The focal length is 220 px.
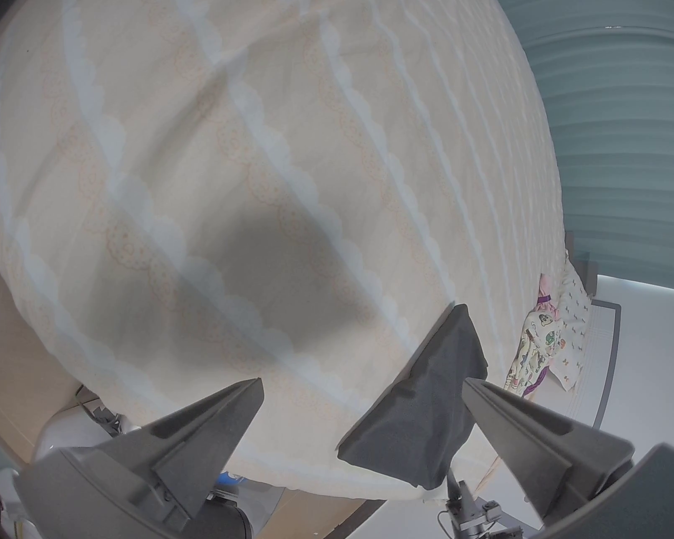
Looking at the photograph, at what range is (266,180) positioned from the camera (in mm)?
116

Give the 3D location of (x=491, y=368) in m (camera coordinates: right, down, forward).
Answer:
(0.313, 0.203, 0.351)

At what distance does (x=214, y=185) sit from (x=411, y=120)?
0.169 m

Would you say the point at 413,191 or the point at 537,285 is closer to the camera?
the point at 413,191

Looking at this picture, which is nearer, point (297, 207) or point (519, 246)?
point (297, 207)

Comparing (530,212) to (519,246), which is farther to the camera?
(530,212)

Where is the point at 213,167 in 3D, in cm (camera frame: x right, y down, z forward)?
(-6.5, -5.3, 10.1)

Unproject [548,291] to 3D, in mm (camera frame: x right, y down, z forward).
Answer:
(667, 64, 496)

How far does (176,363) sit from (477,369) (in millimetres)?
331

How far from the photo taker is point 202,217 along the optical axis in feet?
0.333

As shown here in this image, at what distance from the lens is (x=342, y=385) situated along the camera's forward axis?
0.522ft

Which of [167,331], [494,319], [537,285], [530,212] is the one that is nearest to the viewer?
[167,331]

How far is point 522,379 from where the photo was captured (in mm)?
425

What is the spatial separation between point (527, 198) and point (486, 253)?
0.911 ft

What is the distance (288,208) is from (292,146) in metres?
0.038

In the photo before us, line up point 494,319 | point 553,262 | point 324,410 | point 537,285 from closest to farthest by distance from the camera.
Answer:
point 324,410 < point 494,319 < point 537,285 < point 553,262

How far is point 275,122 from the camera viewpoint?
11.3cm

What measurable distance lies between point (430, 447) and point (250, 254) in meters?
0.313

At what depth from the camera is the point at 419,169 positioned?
17.6 centimetres

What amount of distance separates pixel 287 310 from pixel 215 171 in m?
0.088

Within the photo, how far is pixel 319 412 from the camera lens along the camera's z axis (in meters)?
0.151

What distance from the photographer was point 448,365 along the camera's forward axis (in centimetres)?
20.7

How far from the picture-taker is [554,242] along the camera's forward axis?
627mm
